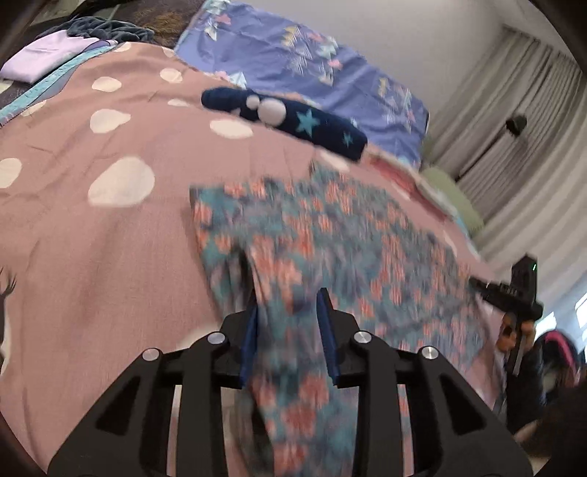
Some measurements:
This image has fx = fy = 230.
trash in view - no
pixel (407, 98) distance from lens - 105.4 cm
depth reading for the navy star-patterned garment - 42.9 cm
